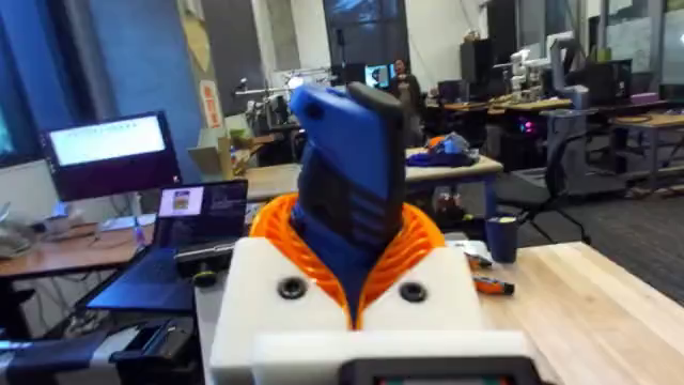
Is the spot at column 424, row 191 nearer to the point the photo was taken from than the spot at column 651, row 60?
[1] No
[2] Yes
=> 2
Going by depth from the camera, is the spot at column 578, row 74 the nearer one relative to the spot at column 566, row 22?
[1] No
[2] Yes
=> 2
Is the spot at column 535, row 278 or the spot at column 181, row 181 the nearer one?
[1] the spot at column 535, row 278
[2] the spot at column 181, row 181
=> 1
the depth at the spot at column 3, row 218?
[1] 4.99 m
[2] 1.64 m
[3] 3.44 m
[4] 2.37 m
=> 2
